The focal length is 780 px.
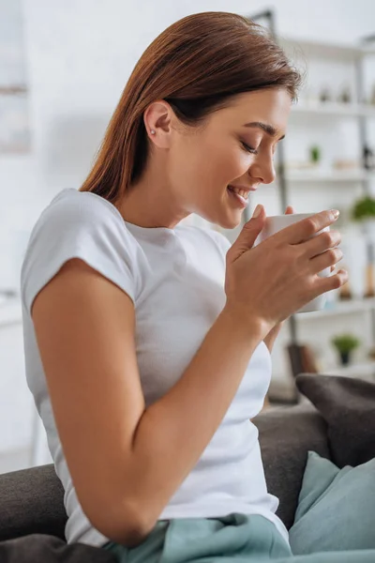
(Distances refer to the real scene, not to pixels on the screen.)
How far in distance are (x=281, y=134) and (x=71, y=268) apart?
0.40m

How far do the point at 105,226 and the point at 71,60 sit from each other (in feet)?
10.1

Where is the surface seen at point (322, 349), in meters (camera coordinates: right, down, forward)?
(0.83, 0.42, 4.76)

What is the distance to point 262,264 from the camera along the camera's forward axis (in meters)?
0.98

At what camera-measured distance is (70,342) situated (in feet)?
2.81

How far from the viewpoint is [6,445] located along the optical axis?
3709mm

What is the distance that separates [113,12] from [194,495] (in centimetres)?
342

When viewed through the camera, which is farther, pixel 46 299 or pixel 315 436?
pixel 315 436

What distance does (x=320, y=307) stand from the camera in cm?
115

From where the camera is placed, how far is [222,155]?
3.50ft

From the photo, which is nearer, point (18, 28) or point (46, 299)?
point (46, 299)

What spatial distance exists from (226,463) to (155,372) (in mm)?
162

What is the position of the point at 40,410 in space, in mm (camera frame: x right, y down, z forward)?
(-201, 176, 1062)

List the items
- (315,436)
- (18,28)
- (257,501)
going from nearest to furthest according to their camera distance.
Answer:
(257,501)
(315,436)
(18,28)

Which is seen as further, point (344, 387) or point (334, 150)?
point (334, 150)

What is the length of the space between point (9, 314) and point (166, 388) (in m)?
2.07

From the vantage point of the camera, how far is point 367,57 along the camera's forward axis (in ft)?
16.4

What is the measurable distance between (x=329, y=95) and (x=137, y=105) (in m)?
3.87

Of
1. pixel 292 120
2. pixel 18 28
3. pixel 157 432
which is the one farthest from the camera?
pixel 292 120

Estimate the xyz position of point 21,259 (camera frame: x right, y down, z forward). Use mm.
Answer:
(-755, -100, 3523)

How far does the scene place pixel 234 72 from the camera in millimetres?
1059

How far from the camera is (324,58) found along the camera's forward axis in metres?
4.81

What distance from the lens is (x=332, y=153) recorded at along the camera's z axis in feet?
16.0
